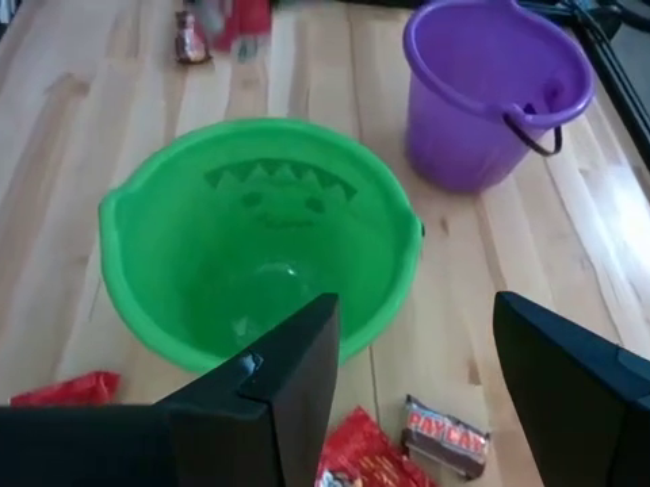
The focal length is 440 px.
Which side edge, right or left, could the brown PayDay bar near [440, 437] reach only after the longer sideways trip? left
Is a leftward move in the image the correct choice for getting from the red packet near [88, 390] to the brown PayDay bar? no
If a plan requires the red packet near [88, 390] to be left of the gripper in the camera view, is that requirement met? yes
